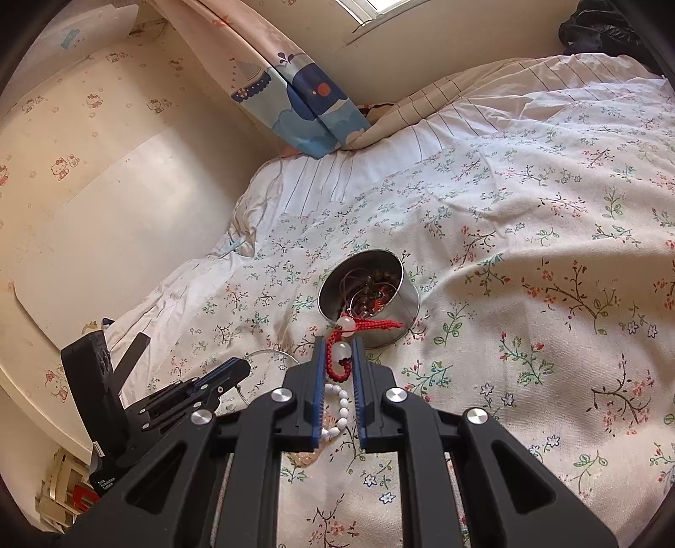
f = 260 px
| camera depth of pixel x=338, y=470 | 167 millimeters |
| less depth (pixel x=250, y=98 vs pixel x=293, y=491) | pixel x=293, y=491 |
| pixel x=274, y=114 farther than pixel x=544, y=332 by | 711 millimeters |
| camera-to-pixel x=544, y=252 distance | 149 millimeters |
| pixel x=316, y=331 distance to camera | 307 millimeters |
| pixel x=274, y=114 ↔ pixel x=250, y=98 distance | 134 millimeters |
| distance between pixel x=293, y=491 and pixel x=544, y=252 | 277 millimeters |
